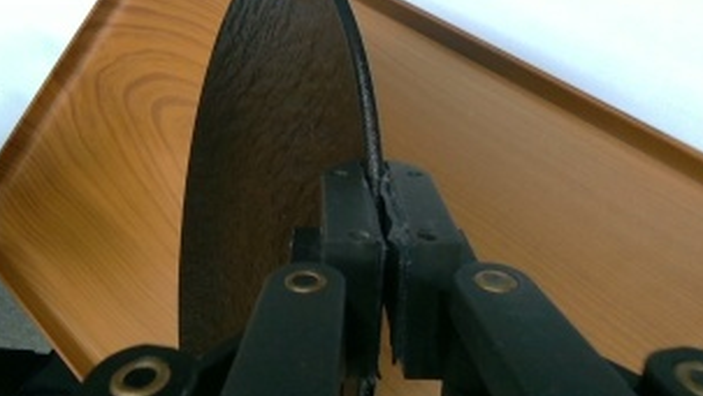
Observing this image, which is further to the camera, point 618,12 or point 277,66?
point 618,12

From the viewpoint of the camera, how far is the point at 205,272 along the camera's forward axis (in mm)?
223

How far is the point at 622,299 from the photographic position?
213 millimetres

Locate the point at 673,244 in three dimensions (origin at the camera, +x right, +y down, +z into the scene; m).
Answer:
(0.130, 0.018, 0.210)

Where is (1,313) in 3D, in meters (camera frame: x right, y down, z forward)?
(-0.912, 0.302, 1.273)

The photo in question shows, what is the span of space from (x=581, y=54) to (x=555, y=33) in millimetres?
16

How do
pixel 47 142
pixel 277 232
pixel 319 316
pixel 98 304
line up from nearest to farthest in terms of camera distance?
pixel 319 316, pixel 277 232, pixel 98 304, pixel 47 142

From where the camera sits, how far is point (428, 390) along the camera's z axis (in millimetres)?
233

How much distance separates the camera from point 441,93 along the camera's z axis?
24.9cm

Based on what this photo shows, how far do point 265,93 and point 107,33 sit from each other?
213 millimetres

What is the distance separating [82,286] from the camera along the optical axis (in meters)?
0.30

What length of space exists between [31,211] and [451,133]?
277mm

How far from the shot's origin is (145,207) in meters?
0.29

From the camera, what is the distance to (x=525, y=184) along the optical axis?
231mm

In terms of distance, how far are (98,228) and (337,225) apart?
0.27m

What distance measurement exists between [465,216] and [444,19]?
102 millimetres

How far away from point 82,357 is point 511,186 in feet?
0.84

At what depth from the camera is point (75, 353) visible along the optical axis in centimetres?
29.1

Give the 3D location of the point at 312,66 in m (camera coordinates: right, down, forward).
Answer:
(-0.012, -0.039, 0.148)

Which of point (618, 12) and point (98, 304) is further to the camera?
point (98, 304)

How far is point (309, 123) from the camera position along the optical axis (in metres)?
0.15

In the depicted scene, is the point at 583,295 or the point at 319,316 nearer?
the point at 319,316

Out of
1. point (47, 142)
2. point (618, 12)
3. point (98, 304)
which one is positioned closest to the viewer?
point (618, 12)
